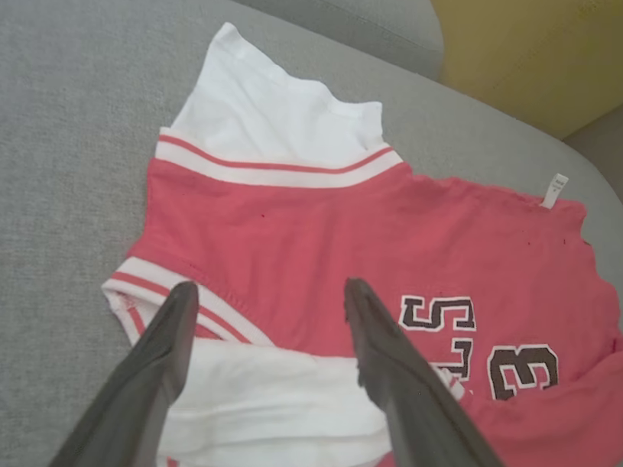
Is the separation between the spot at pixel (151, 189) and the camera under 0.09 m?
no

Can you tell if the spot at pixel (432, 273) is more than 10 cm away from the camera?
yes

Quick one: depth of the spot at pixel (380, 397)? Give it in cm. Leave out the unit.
8.0

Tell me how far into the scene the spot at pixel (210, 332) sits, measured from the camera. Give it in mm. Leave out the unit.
156

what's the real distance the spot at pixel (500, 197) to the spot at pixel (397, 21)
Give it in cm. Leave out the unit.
33.7

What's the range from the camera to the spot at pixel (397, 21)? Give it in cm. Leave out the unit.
54.6

